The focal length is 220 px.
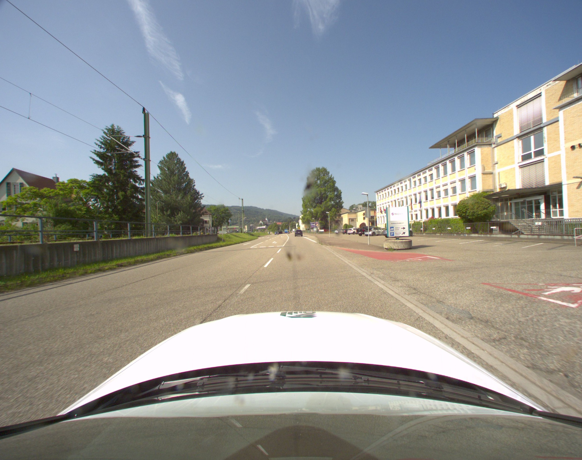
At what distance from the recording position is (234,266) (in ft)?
31.4

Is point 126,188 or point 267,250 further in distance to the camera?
point 126,188

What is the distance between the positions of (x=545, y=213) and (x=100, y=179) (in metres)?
55.9

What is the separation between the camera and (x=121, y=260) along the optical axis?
1041 centimetres

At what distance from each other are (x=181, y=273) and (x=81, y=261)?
5.18 metres

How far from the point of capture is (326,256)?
1238cm

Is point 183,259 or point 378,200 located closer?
point 183,259

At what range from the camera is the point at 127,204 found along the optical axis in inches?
1306

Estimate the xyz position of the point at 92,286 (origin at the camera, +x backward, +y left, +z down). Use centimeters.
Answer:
(-644, 598, 168)

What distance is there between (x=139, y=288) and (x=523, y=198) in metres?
35.5

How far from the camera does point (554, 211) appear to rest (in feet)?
73.0

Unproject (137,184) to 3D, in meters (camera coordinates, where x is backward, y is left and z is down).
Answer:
(-35.63, 25.85, -7.11)

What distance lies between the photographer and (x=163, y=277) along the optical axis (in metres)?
7.60

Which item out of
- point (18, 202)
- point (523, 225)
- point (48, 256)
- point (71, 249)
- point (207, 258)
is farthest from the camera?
point (18, 202)

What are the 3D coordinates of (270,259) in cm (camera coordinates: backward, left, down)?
(-1167, 131, 163)

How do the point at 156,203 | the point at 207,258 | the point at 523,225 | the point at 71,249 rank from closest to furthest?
1. the point at 71,249
2. the point at 207,258
3. the point at 523,225
4. the point at 156,203

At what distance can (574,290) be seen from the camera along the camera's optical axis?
466 centimetres

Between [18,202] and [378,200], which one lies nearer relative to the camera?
[18,202]

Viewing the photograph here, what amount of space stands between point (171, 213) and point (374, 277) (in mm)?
63108

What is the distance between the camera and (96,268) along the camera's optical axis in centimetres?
878

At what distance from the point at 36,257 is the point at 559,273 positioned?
16722 mm

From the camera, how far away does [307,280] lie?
6698 millimetres

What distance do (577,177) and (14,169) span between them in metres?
65.4
